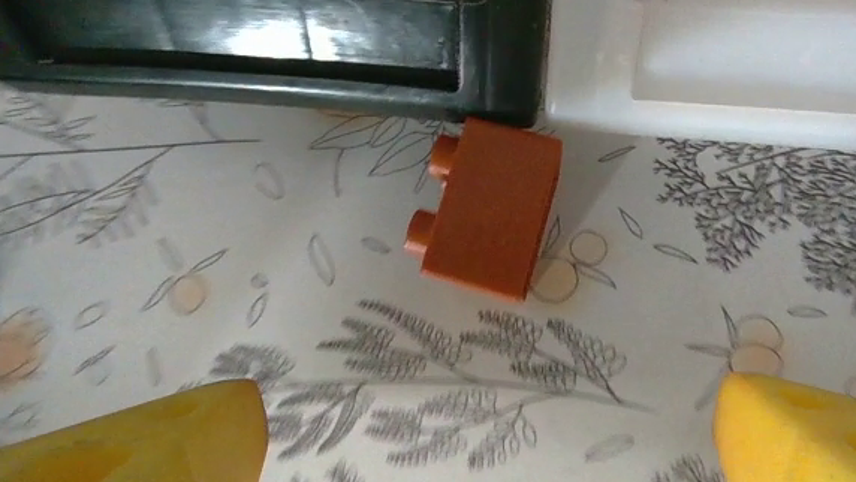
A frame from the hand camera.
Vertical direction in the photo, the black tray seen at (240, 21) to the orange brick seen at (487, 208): down.
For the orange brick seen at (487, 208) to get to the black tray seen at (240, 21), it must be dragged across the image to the left.
